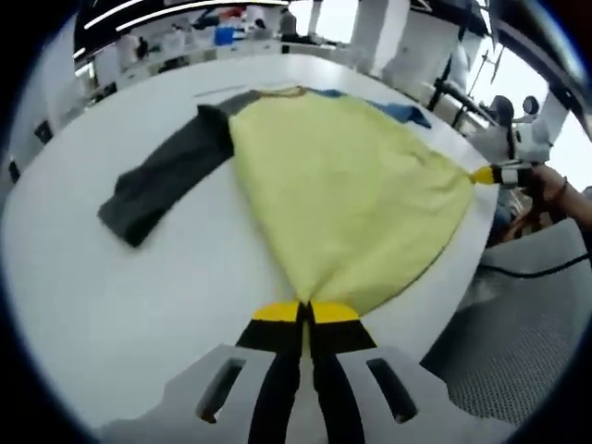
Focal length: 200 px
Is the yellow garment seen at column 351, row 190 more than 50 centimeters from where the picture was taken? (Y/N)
N
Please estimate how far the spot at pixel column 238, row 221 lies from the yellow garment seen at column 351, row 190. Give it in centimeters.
I'd say 11.6 centimeters.
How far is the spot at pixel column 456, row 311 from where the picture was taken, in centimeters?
The camera is 13.5 centimeters from the spot at pixel column 456, row 311.
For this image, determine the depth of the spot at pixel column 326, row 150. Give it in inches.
Maybe 9.5 inches.
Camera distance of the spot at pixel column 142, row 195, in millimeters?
Depth: 156 millimeters.
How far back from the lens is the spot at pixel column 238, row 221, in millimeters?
That's 166 millimeters.
